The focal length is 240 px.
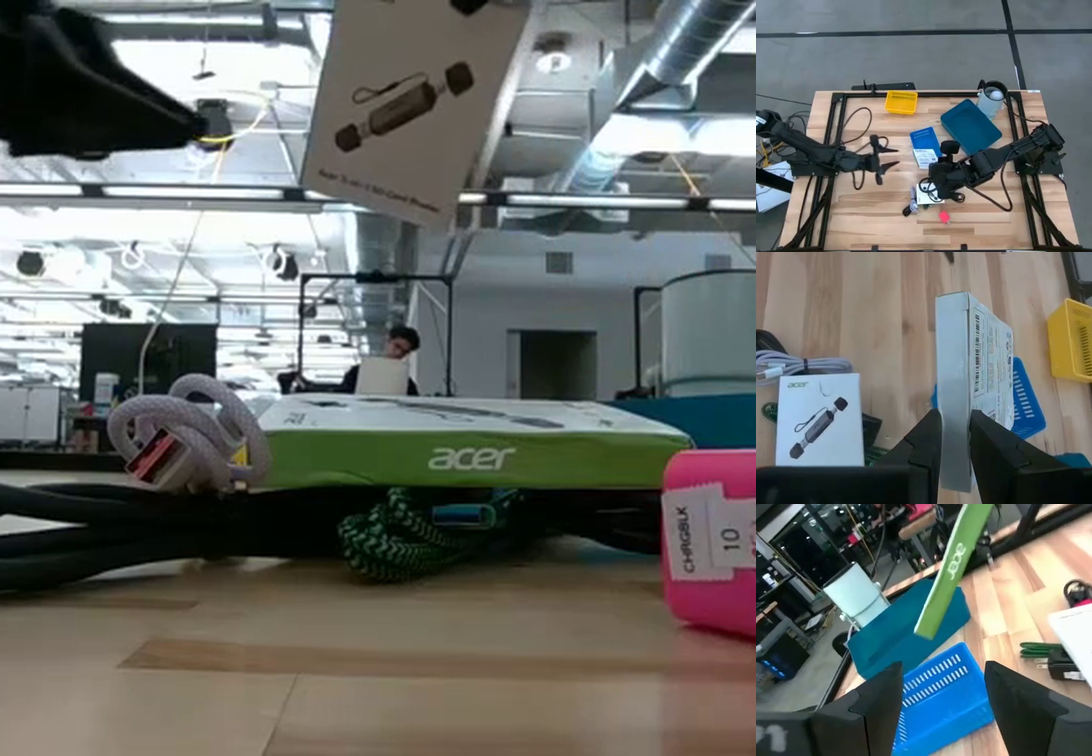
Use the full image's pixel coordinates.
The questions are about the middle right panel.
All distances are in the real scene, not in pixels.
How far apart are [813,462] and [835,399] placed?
6.7 centimetres

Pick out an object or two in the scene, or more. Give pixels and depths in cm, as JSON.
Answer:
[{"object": "flat white box", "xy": [972, 370], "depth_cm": 10.0}]

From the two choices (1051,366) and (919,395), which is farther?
(1051,366)

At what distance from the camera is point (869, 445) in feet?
0.935

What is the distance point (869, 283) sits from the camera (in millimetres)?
365

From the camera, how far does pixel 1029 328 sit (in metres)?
0.462

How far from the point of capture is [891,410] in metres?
0.330

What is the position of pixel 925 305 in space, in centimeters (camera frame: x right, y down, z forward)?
(0.2, -11.9, 39.1)

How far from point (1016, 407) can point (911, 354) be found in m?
0.187

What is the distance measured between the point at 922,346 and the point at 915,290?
0.322 feet

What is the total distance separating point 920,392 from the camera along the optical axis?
352 mm

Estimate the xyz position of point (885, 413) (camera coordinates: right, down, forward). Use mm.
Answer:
(-52, 49, 327)

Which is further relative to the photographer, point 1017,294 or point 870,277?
point 1017,294

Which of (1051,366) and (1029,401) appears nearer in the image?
(1029,401)

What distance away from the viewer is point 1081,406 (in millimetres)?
462

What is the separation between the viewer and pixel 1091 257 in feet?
7.303

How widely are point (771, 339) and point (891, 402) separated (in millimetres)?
163

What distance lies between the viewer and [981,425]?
0.284 ft
